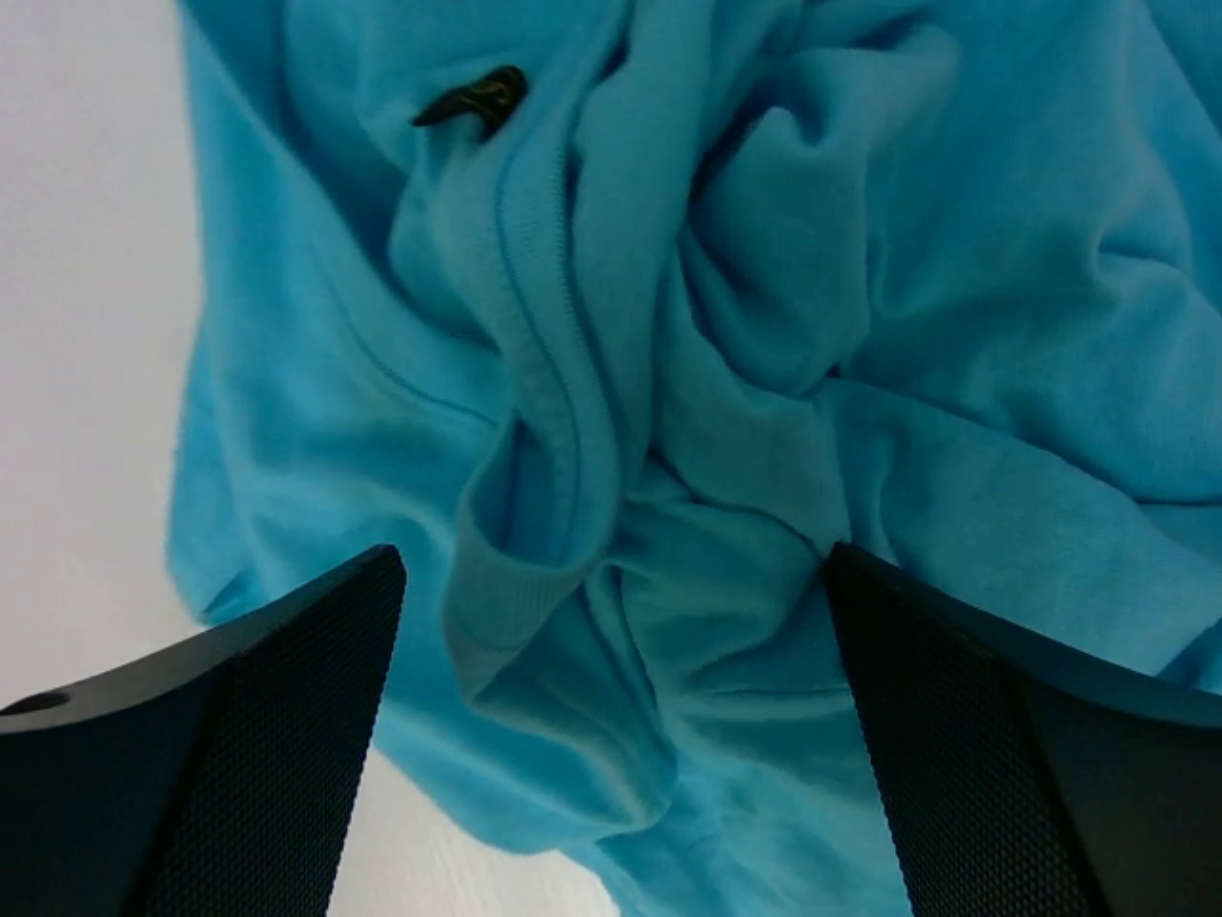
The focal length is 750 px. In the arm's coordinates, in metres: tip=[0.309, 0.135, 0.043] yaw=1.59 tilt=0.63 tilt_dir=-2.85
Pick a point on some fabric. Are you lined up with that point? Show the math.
Fabric: at (795, 277)
Going straight down, the gripper lands at: (609, 564)
Offset right in the picture ≈ 0.033 m
Offset up in the picture ≈ 0.055 m
Picture right, in the arm's axes = (cos(yaw), sin(yaw)) = (cos(1.59), sin(1.59)) = (-0.019, 1.000)
Picture up, in the arm's axes = (-sin(yaw), cos(yaw)) = (-1.000, -0.019)
Move = offset right * picture right + offset up * picture up = 0.033 * (-0.019, 1.000) + 0.055 * (-1.000, -0.019) = (-0.056, 0.032) m
Goal = tip + move = (0.309, 0.135) + (-0.056, 0.032) = (0.253, 0.167) m
Distance to move = sqrt((-0.056)^2 + 0.032^2) = 0.064 m
Lined up (within 0.02 m)? 0.064 >= 0.02, so no
